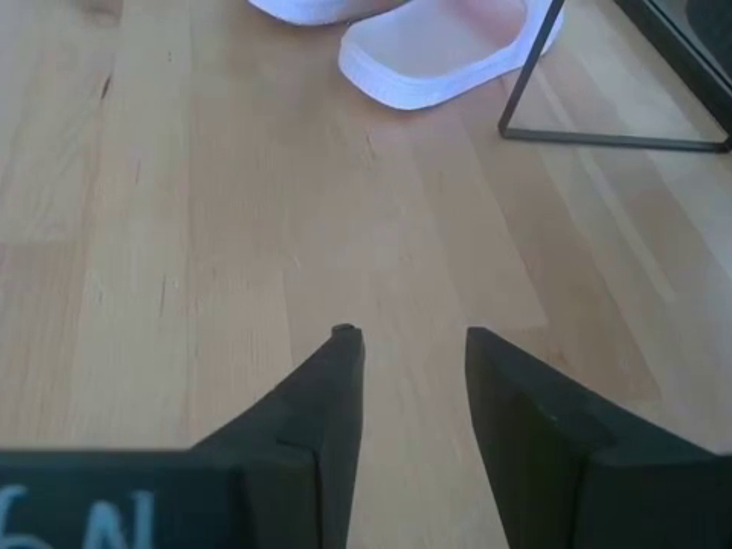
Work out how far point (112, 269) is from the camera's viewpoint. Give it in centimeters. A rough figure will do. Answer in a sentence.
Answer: Point (112, 269) is at a depth of 24 centimeters.
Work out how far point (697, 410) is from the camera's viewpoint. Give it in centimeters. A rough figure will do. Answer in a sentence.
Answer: Point (697, 410) is at a depth of 25 centimeters.
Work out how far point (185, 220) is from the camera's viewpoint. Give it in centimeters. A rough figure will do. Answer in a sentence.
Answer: Point (185, 220) is at a depth of 27 centimeters.
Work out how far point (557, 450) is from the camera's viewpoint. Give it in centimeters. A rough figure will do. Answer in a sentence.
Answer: Point (557, 450) is at a depth of 7 centimeters.
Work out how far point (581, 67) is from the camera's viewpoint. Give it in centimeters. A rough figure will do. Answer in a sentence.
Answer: Point (581, 67) is at a depth of 43 centimeters.
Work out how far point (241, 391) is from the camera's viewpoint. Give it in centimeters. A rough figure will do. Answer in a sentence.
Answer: Point (241, 391) is at a depth of 22 centimeters.
